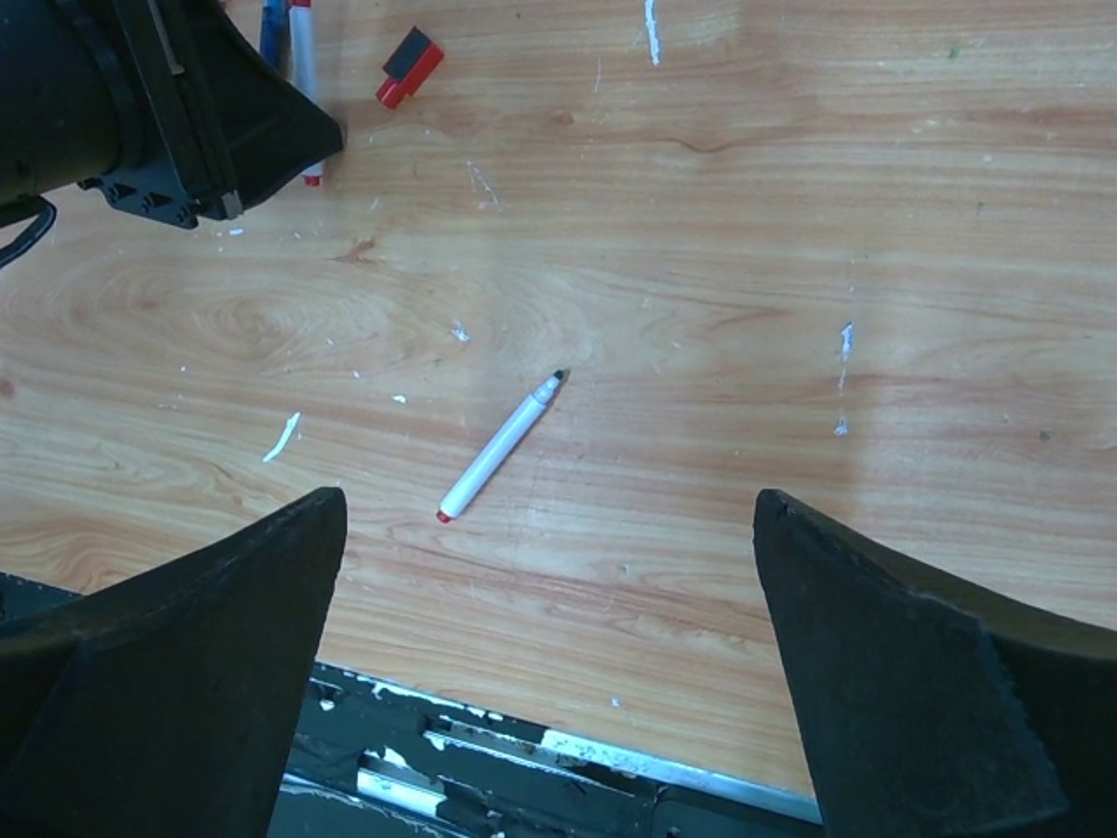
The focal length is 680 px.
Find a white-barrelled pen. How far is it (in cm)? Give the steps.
Pixel: (533, 405)
Endpoints: (441, 519), (562, 370)
Size in the image = sqrt((562 - 441)^2 + (519 - 370)^2) = 192 px
Physical size: about 8.6 cm
Depth = focal length * physical size / size in the image = 680 * 8.6 / 192 = 30.5 cm
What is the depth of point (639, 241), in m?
0.27
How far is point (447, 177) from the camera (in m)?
0.30
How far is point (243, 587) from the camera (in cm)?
10.2
